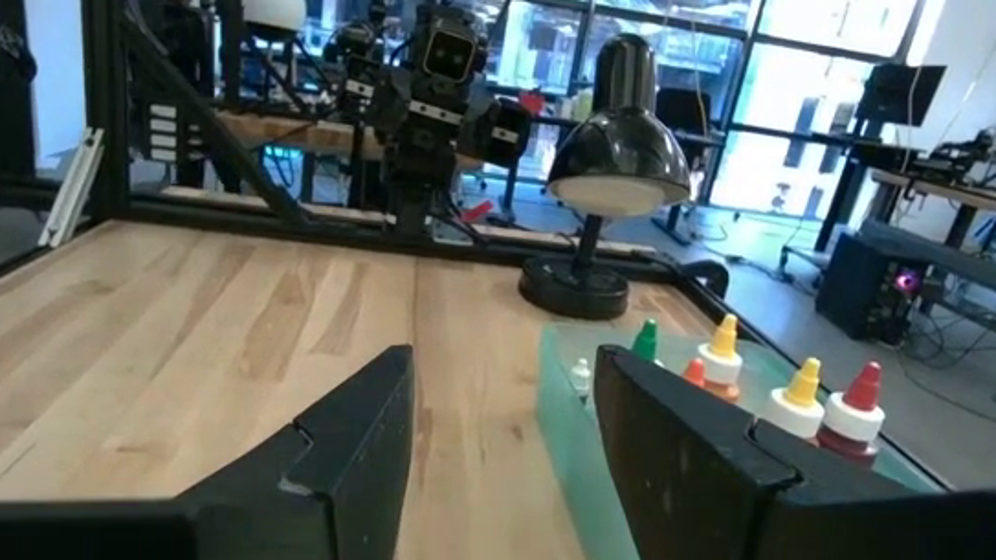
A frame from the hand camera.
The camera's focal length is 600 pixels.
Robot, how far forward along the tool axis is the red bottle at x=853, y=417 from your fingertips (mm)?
177
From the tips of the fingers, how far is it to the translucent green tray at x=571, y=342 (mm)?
347
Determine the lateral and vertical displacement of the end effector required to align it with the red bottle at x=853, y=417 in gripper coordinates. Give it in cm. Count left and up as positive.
[-19.9, -12.7]
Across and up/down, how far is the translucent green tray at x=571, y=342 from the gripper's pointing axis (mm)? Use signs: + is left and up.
[-70, -147]
